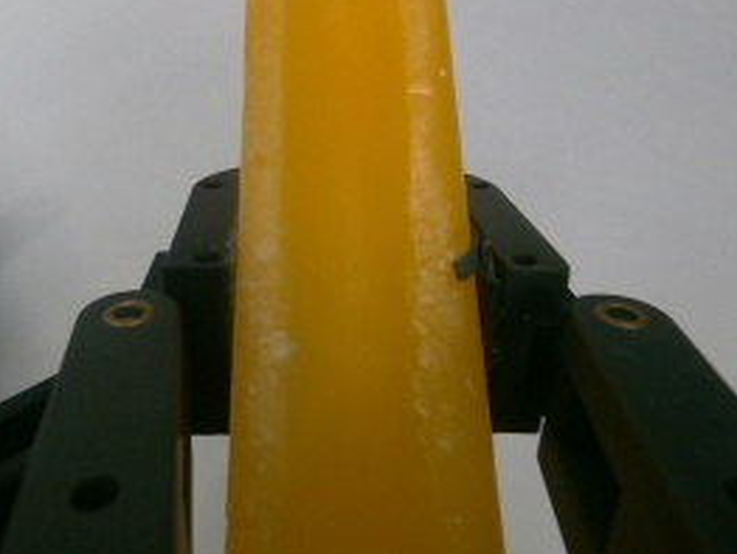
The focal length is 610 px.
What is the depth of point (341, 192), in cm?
8.3
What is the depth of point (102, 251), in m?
0.228
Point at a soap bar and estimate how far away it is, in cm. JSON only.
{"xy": [361, 493], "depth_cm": 6.9}
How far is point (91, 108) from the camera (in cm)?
24.8
